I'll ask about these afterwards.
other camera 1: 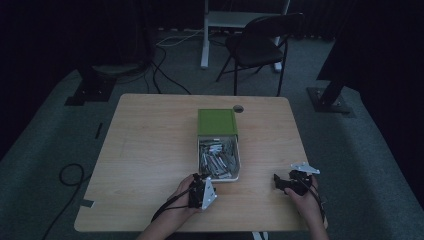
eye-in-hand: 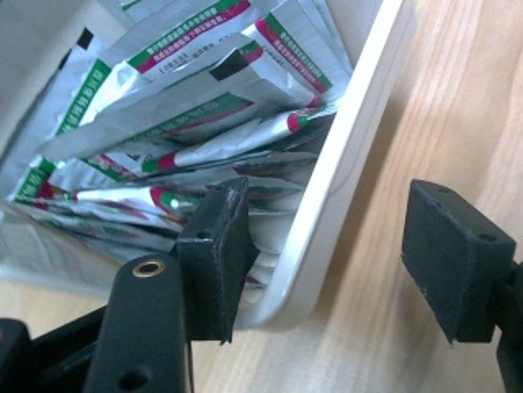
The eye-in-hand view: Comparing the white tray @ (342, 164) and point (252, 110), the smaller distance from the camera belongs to the white tray @ (342, 164).
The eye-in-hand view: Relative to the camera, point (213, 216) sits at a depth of 8.5cm.
